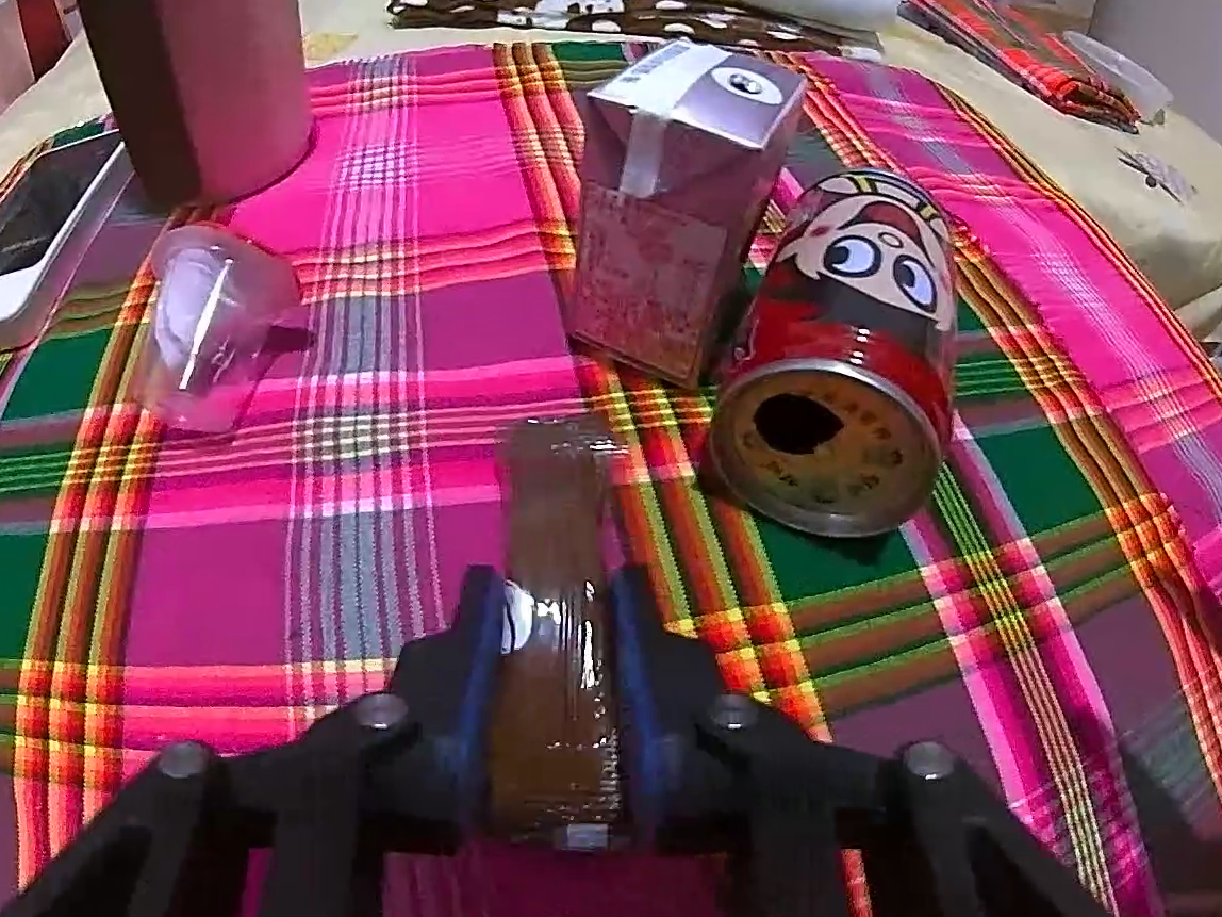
Prompt: From the camera's point of view, which is nearer: the white phone or the plaid cloth? Reply in plain English.
Response: When the white phone and the plaid cloth are compared by distance to the camera, the closer is the plaid cloth.

Prompt: How wide is the pink carton where the fingers would close on it? Reply in plain English.
Response: The real-world width of the pink carton is close to 3.8 centimetres.

Prompt: Distance from the brown wrapper near (554, 536) to the white phone near (25, 248)? Reply in plain English.
Response: The white phone and the brown wrapper sit about 23.1 centimetres from each other.

Prompt: What distance separates the red can near (838, 365) from the pink carton near (673, 216)? Reply in plain English.
Response: From the red can to the pink carton it is 4.6 centimetres.

Prompt: Need the closer of the pink carton and the red can to the camera. Reply in plain English.
Response: Out of the pink carton and the red can, closest to the camera is the red can.

